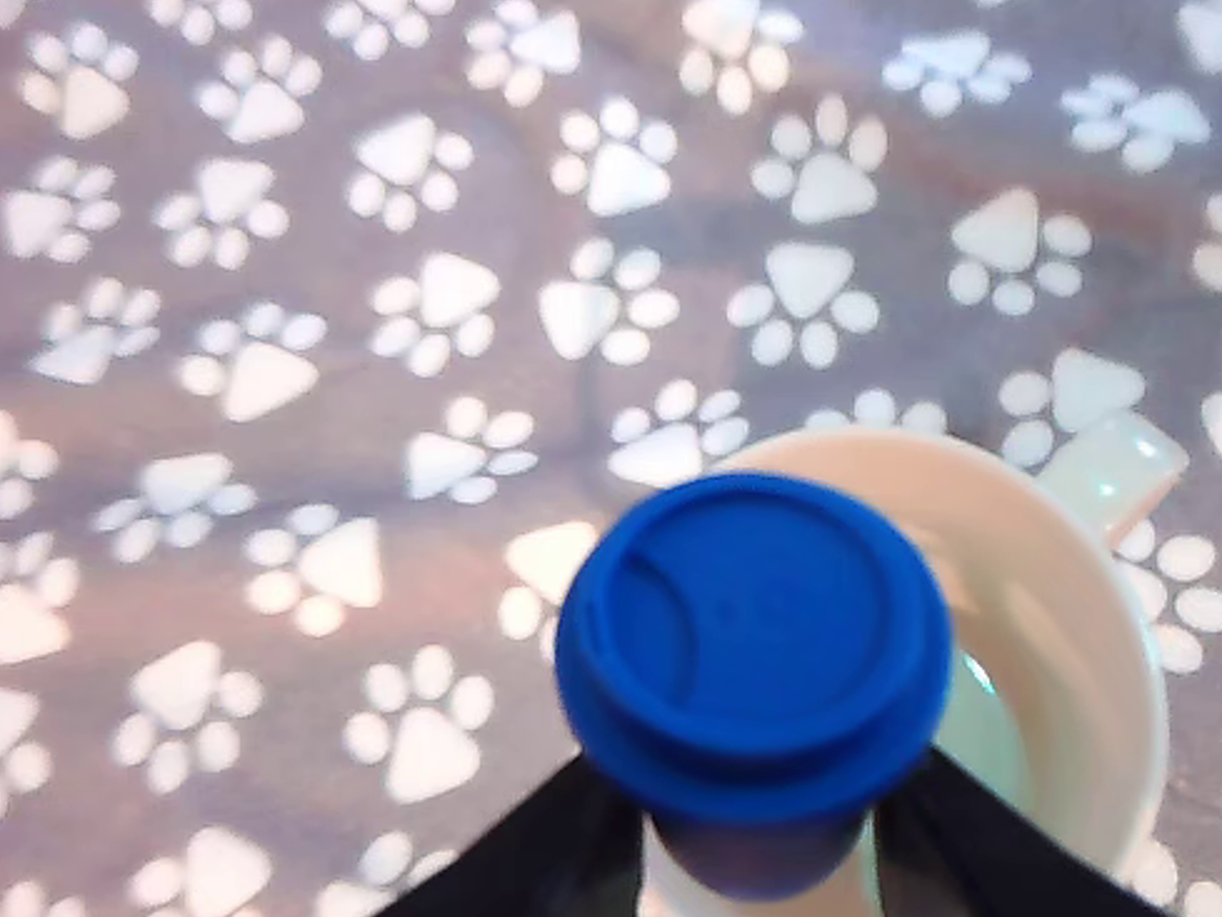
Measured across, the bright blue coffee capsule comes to 1.2 inches.
